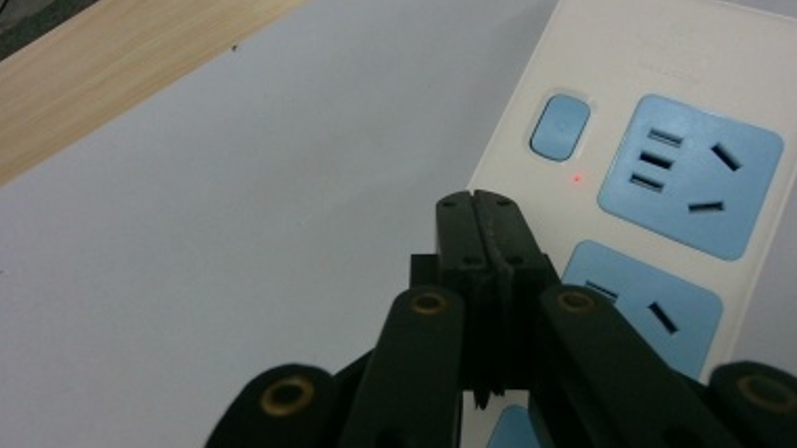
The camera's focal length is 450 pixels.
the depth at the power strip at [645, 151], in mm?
Depth: 113 mm.
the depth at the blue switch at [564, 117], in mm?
Depth: 120 mm.
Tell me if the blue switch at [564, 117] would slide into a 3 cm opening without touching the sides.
Yes.
